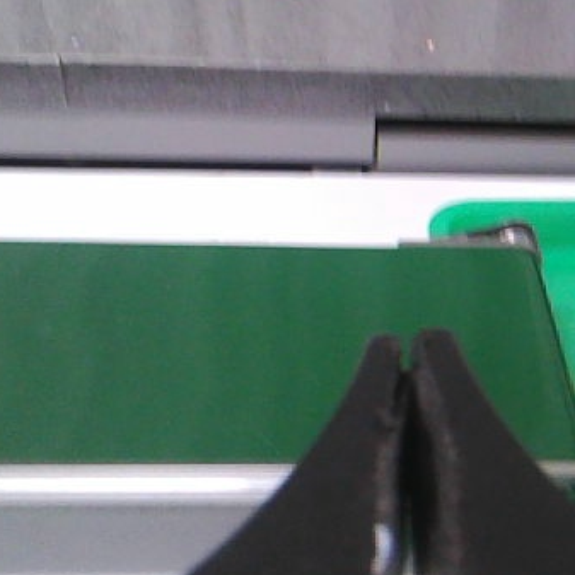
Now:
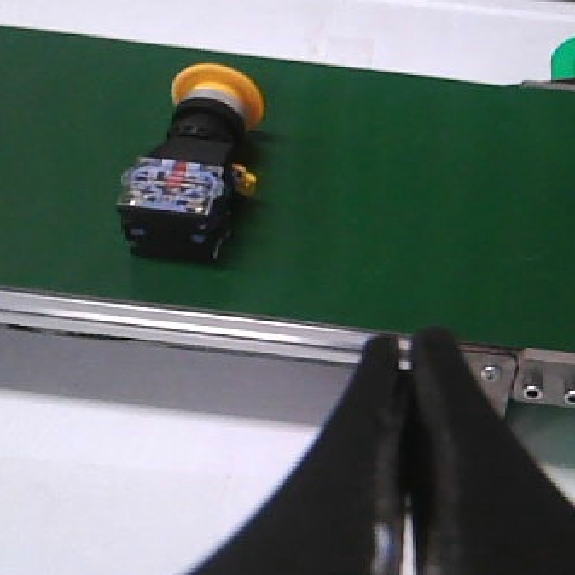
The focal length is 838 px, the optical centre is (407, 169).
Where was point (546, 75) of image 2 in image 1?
[424, 238]
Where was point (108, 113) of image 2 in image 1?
[27, 306]
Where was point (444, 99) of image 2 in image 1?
[334, 264]
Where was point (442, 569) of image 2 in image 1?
on the gripper
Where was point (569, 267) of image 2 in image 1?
hidden
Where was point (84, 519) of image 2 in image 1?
out of view
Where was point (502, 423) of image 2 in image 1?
on the gripper
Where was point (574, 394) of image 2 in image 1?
hidden
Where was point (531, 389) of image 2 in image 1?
hidden
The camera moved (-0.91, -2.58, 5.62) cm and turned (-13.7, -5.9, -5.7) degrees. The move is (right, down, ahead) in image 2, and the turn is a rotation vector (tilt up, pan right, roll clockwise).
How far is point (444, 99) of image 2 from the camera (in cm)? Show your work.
Match in image 1: (334, 264)
Lens distortion: small
With the camera's turn undone = (334, 264) rotated by (13.7, 5.9, 5.7) degrees = (422, 59)
Shift in y = 59 - 99 = -40 px
Pixels from centre = 59 - 169 = -110 px
Depth = (focal length * move down - pixels from centre * move ahead) / shift = (838 * (-2.58) - (-110) * 5.62) / (-40) = (-2162.04 - (-618.2)) / (-40) = -1543.84 / (-40) = 38.6 cm
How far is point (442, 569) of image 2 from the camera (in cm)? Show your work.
Match in image 1: it moves with the camera, so can't triangulate
Depth ≈ 6.7 cm
